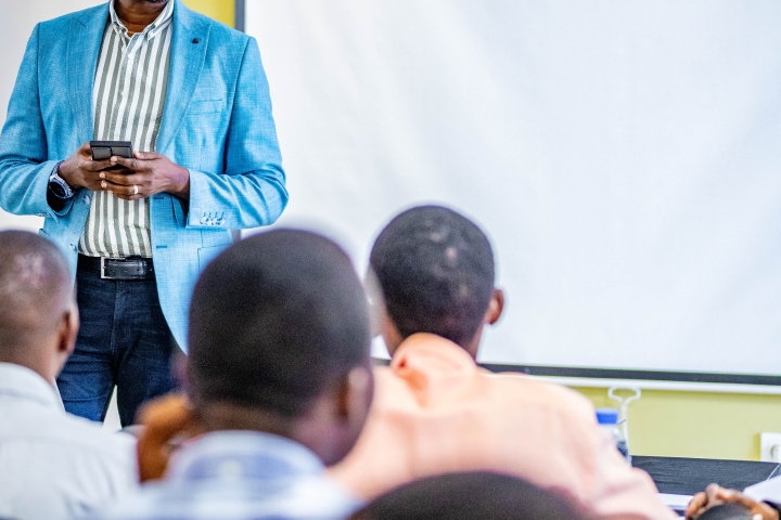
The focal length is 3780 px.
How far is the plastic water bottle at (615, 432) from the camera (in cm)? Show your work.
Edges: (615, 408), (630, 465)
True span: about 10.7 cm
Span in pixels = sqrt((630 - 615)^2 + (465 - 408)^2) = 59 px
Depth = focal length * true span / span in pixels = 3780 * 10.7 / 59 = 685.5 cm
